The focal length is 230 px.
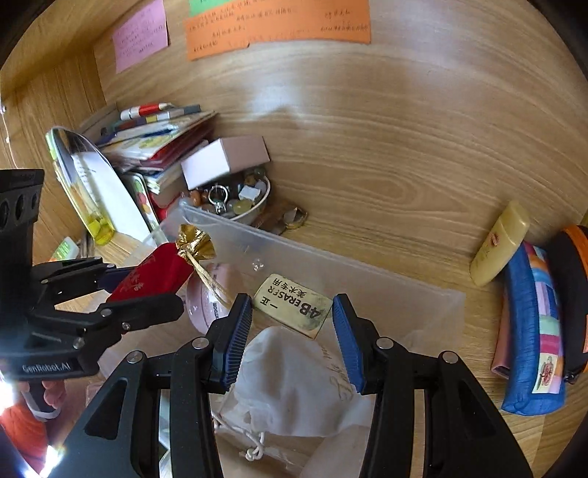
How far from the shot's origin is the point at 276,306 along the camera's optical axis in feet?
0.384

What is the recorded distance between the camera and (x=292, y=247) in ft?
0.523

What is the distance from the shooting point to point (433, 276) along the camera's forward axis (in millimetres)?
215

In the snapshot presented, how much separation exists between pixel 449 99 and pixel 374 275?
6.71 inches

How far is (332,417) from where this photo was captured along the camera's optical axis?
0.093 metres

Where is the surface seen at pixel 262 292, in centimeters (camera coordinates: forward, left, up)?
(12.2, 1.5, -2.7)

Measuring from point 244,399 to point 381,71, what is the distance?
263 millimetres

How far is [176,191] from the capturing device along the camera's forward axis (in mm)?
241

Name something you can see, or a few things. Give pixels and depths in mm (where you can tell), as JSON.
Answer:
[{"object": "box", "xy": [368, 272], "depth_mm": 141}, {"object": "yellowed eraser", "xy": [292, 305], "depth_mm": 117}, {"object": "blue pencil case", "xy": [533, 331]}, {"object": "white cloth bag", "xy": [294, 371], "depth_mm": 106}, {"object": "yellow tube", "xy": [500, 243]}]

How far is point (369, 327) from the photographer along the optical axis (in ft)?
0.294

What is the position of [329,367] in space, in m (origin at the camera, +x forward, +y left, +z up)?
(0.109, -0.021, -0.067)

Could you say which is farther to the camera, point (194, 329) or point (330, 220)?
point (330, 220)

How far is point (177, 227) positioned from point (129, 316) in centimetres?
12.6

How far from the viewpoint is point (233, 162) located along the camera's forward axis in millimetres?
201

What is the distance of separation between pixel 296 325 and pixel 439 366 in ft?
0.237

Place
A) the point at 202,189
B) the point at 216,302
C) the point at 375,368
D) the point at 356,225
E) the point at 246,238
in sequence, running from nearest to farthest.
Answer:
the point at 375,368
the point at 216,302
the point at 246,238
the point at 202,189
the point at 356,225

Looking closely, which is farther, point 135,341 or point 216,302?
point 135,341

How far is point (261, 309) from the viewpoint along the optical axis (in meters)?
0.117
